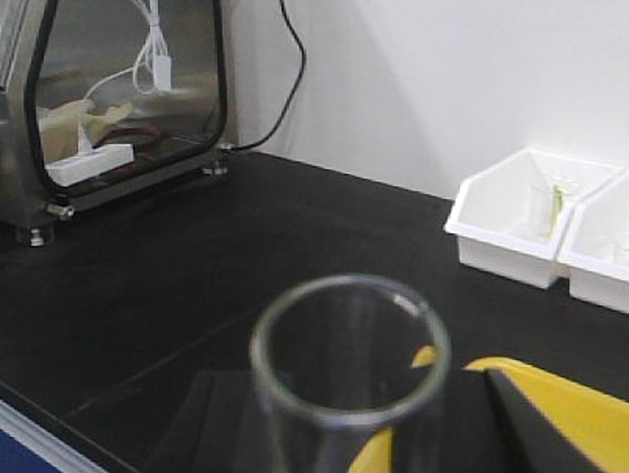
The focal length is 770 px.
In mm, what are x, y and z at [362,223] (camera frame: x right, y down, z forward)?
(75, -21, 1217)

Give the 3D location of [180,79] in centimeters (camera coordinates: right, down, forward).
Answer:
(-22.9, -27.0, 133.2)

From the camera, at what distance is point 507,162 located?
112.5cm

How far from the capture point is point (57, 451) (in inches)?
32.72

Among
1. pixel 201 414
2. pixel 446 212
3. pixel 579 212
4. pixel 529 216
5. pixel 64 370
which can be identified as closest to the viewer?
pixel 201 414

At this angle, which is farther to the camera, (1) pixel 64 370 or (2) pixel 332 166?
(2) pixel 332 166

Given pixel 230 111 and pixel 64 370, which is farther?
pixel 230 111

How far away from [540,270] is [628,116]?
10.68 inches

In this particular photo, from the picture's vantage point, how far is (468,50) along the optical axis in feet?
3.912

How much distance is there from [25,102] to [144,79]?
0.273 metres

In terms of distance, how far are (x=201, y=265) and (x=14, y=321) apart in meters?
0.249

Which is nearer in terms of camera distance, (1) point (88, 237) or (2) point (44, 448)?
(2) point (44, 448)

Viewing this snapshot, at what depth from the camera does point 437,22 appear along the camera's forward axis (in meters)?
1.212

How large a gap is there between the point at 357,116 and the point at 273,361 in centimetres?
130.4

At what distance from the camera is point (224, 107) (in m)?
1.390

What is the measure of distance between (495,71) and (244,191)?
471mm

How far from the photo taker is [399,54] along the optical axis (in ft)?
4.187

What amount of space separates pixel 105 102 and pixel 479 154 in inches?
24.22

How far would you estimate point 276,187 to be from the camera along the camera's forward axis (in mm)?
1374

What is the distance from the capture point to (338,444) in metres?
0.084

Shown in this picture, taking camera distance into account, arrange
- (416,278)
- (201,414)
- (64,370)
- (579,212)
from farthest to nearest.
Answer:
(416,278), (579,212), (64,370), (201,414)

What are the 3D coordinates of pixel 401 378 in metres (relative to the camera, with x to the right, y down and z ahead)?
(0.011, 0.018, 0.100)

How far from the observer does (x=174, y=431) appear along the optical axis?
103 mm
